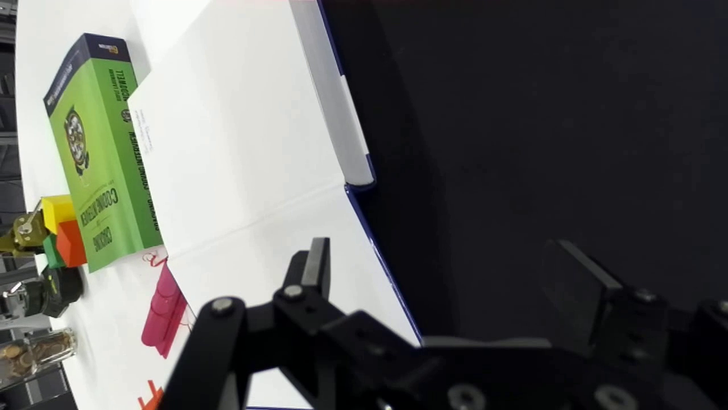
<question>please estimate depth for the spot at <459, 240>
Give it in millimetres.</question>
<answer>It's roughly 248 millimetres from the lens.</answer>
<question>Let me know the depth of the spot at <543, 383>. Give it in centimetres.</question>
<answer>About 7.7 centimetres from the camera.</answer>
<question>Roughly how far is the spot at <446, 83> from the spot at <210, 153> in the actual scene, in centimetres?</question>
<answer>Roughly 20.5 centimetres.</answer>
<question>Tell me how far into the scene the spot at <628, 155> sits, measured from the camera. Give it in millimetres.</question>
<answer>Approximately 189 millimetres.</answer>
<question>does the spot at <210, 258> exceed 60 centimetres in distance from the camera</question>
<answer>no</answer>
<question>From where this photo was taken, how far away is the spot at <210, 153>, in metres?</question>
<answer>The camera is 0.332 metres from the spot at <210, 153>.</answer>
